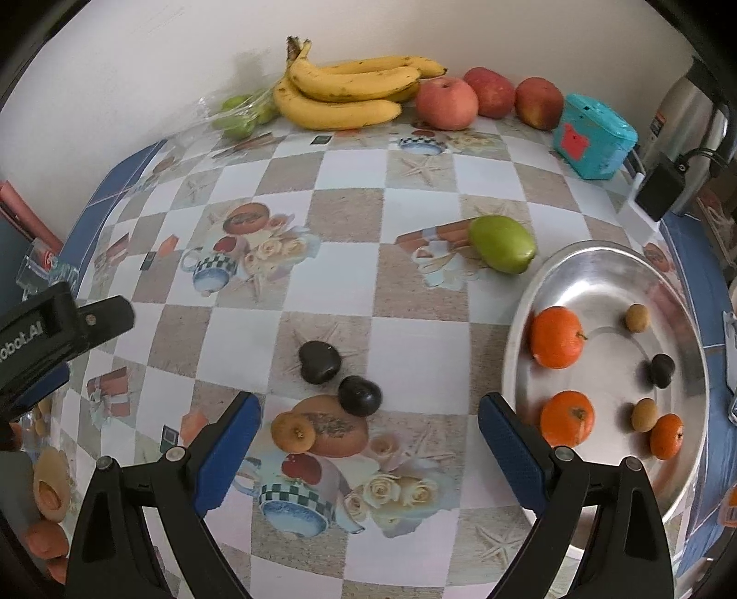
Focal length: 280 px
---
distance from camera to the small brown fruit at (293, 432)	145 millimetres
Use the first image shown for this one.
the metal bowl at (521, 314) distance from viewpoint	146 millimetres
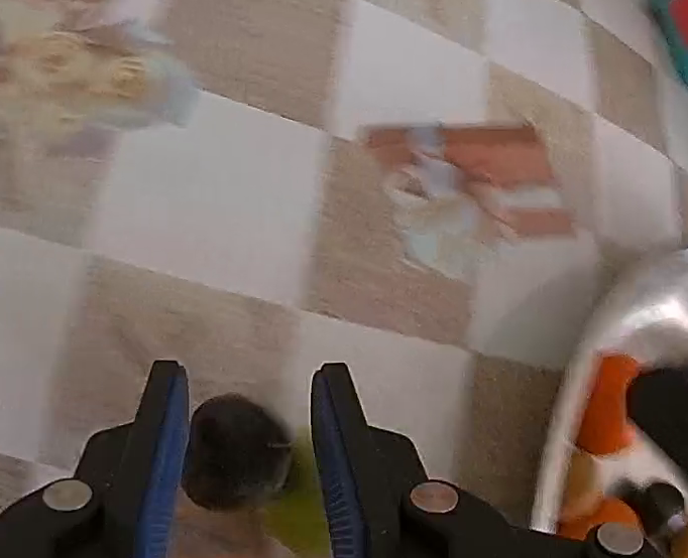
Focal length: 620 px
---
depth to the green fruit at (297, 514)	168 millimetres
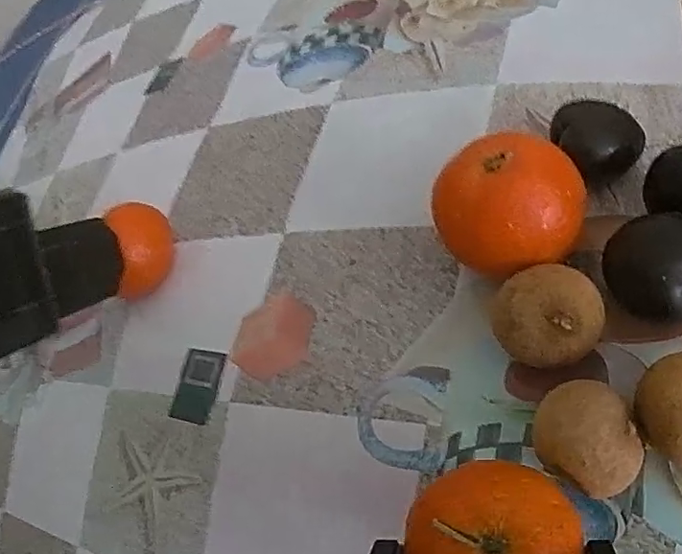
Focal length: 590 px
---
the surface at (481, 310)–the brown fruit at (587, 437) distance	55 millimetres
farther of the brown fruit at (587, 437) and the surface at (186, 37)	the surface at (186, 37)
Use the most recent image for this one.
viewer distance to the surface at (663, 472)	116 millimetres
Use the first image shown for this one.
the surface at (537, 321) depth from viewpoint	150 millimetres
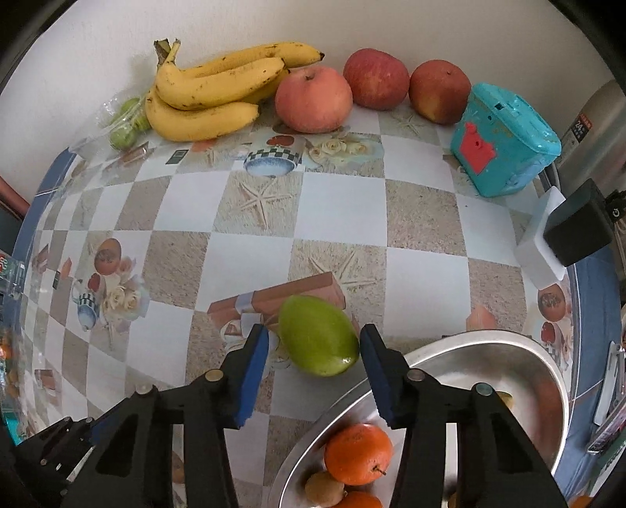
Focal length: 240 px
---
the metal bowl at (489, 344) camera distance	107 millimetres
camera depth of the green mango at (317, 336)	115 millimetres
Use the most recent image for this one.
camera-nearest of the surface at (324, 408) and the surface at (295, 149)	the surface at (324, 408)
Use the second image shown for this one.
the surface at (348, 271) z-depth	198 millimetres
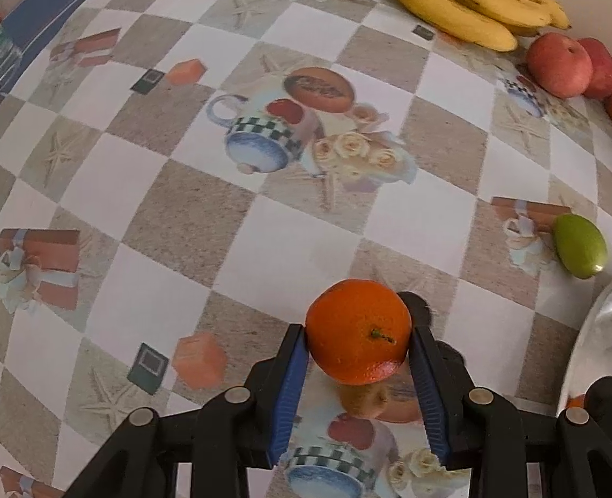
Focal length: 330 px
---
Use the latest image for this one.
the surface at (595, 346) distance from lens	176 millimetres
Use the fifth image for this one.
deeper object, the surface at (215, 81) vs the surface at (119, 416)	the surface at (215, 81)
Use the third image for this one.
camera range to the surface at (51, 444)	221 millimetres
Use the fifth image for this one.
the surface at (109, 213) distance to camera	181 millimetres
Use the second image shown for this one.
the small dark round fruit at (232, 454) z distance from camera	148 millimetres
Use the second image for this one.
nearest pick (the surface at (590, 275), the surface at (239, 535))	the surface at (239, 535)
